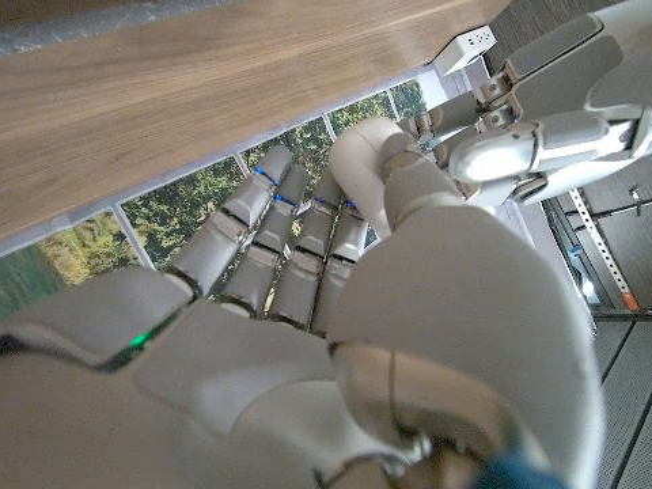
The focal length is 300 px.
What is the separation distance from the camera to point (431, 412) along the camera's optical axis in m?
0.052

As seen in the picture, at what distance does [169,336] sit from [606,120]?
0.549 ft

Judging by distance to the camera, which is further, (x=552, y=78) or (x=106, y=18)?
(x=106, y=18)

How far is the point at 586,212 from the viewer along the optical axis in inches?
70.40

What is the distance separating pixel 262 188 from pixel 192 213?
377 millimetres

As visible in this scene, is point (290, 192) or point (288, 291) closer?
point (288, 291)

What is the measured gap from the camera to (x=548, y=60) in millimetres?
195

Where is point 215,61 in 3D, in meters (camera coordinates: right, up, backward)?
(-0.117, 0.176, -0.315)

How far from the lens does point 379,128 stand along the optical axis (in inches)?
5.15

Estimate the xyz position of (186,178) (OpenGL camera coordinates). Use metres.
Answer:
(-0.221, 0.096, -0.468)

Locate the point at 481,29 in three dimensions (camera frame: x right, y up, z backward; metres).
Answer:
(0.364, 0.469, -0.753)

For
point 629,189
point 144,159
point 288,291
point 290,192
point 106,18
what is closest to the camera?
point 288,291

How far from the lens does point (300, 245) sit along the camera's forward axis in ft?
0.430

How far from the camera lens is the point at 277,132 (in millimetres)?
550

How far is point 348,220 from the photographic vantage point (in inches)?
5.47

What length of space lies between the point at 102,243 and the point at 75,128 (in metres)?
0.178

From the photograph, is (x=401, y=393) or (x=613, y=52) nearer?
(x=401, y=393)

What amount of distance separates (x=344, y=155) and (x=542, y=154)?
3.01 inches

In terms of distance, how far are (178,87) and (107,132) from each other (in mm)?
86

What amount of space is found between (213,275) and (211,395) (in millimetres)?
52

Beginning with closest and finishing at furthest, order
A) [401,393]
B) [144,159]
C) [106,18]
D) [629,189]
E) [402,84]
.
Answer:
[401,393], [106,18], [144,159], [402,84], [629,189]

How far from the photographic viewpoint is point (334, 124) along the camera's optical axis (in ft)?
2.006

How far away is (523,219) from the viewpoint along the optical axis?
2.944ft
